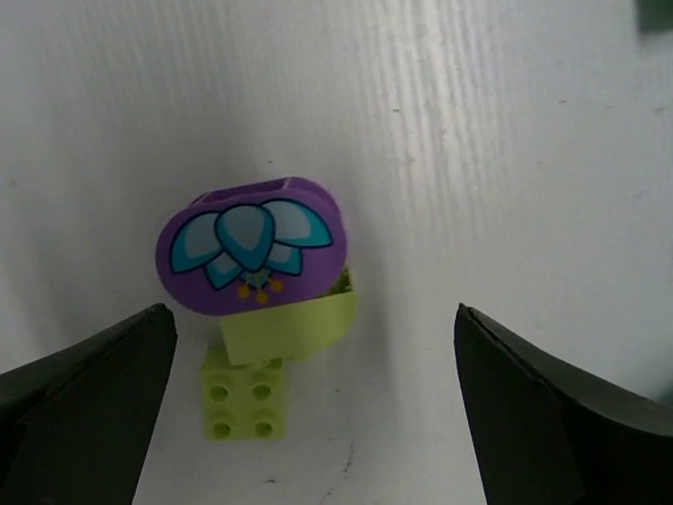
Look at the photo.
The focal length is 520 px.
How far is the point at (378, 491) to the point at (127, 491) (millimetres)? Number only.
147
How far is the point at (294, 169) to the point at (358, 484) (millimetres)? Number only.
144
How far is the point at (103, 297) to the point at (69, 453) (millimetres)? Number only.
124
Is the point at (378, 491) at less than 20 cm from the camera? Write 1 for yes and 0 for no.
0
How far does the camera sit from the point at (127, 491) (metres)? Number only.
0.117
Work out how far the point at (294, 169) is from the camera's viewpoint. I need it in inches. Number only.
7.7
